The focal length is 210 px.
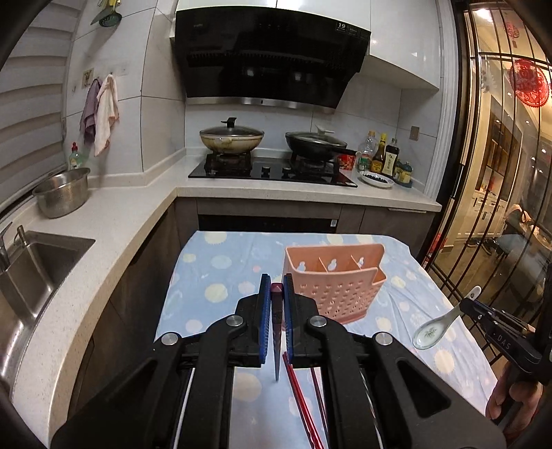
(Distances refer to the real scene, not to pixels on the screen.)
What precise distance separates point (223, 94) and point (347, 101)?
78.1 cm

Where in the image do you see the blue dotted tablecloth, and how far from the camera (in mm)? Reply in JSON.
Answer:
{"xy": [214, 294], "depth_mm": 397}

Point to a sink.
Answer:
(31, 272)

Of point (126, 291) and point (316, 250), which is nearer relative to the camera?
point (316, 250)

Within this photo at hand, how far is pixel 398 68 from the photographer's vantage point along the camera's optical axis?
0.74 m

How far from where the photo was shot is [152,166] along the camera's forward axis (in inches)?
30.35

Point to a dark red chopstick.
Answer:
(276,331)

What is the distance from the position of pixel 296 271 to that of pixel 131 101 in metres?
0.81

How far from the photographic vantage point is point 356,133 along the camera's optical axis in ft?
4.19

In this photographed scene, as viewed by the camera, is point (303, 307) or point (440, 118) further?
point (440, 118)

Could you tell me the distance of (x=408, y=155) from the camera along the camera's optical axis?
117.6cm

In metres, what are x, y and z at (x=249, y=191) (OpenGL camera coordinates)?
(-0.102, 0.122, -0.780)

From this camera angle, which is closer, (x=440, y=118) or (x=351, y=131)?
(x=440, y=118)

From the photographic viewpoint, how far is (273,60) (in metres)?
0.81

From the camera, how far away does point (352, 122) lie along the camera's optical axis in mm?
1239

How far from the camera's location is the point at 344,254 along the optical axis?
0.35m

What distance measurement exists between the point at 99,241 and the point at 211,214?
47.2 centimetres

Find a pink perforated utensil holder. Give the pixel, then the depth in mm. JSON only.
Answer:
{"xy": [331, 280], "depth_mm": 289}

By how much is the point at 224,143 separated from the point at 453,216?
1240 mm

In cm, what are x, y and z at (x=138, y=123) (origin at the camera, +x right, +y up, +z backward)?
(-51.1, 37.4, -59.8)

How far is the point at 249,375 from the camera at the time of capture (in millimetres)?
259
